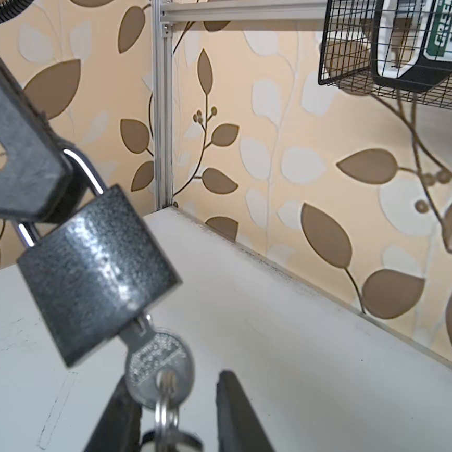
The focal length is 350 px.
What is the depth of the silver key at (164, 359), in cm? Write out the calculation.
Physical span ≈ 1.5 cm
Edge pixels: (125, 365), (190, 356)
Apparent span = √((190 − 125)² + (365 − 356)²) = 66 px
Depth = focal length × physical span / apparent span = 350 × 1.5 / 66 = 8.0 cm
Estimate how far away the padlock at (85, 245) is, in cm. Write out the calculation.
Physical span ≈ 3.0 cm
Edge pixels: (27, 284), (136, 212)
Apparent span = √((136 − 27)² + (284 − 212)²) = 131 px
Depth = focal length × physical span / apparent span = 350 × 3.0 / 131 = 8.0 cm
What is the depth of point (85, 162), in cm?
9.4
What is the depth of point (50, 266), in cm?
8.3
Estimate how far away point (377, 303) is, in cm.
55.1
